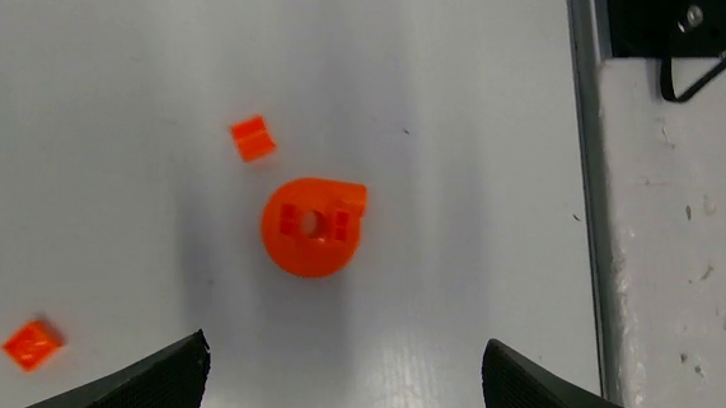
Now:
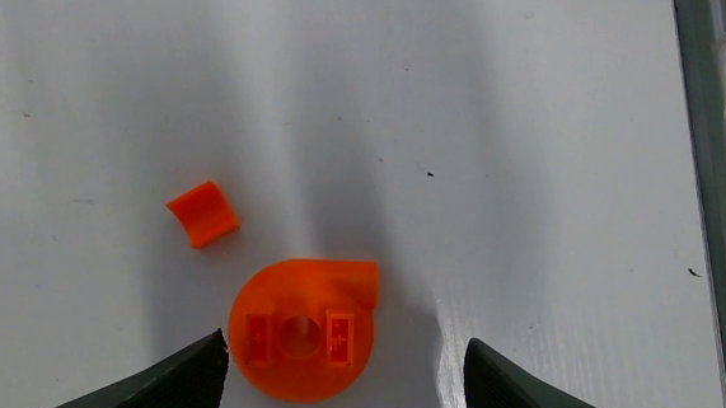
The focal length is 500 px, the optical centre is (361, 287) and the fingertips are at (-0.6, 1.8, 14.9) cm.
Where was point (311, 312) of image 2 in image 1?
[323, 209]
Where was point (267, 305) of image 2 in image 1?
[294, 201]
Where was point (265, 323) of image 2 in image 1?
[293, 211]
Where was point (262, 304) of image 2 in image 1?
[290, 200]
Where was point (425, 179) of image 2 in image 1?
[402, 135]
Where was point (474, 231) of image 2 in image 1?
[432, 172]
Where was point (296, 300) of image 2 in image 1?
[314, 200]
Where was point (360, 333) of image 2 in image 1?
[353, 229]
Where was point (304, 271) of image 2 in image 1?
[318, 184]
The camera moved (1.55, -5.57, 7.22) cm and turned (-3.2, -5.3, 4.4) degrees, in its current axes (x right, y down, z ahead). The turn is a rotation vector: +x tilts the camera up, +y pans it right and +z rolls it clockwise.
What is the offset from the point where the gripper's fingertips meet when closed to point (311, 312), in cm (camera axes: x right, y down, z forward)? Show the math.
Same point in image 1: (323, 209)
Lens distortion: small
Without the rotation = (323, 209) rotated by (3.2, 5.3, -4.4) degrees = (362, 182)
Shift in y = 182 − 312 = -130 px
Pixels from centre = 182 − 287 = -105 px
Depth = (focal length × move down − pixels from centre × move ahead) ÷ shift = (500 × (-5.57) − (-105) × 7.22) ÷ (-130) = (-2785 − (-758.1)) ÷ (-130) = -2026.9 ÷ (-130) = 15.6 cm
Right of the camera = (x − centre x) × depth ÷ focal length = (311 − 361) × 15.6 ÷ 500 = -1.6 cm
Down from the camera = (y − centre y) × depth ÷ focal length = (312 − 287) × 15.6 ÷ 500 = 0.8 cm
Offset = (right, down, depth) − fingertips = (-1.6, 0.8, 15.6) − (-0.6, 1.8, 14.9) = (-1.0, -1.0, 0.7) cm
If I closed now, would that point be between the fingertips? maybe
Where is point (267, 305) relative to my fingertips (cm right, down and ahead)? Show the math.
Same point in image 1: (294, 201)
Lens distortion: small
Without the rotation = (294, 201) rotated by (3.2, 5.3, -4.4) degrees = (333, 176)
Shift in y = 176 − 305 = -129 px
Pixels from centre = 176 − 287 = -111 px
Depth = (focal length × move down − pixels from centre × move ahead) ÷ shift = (500 × (-5.57) − (-111) × 7.22) ÷ (-129) = (-2785 − (-801.42)) ÷ (-129) = -1983.58 ÷ (-129) = 15.4 cm
Right of the camera = (x − centre x) × depth ÷ focal length = (267 − 361) × 15.4 ÷ 500 = -2.9 cm
Down from the camera = (y − centre y) × depth ÷ focal length = (305 − 287) × 15.4 ÷ 500 = 0.6 cm
Offset = (right, down, depth) − fingertips = (-2.9, 0.6, 15.4) − (-0.6, 1.8, 14.9) = (-2.3, -1.2, 0.5) cm
If I closed now, would that point be between the fingertips? maybe
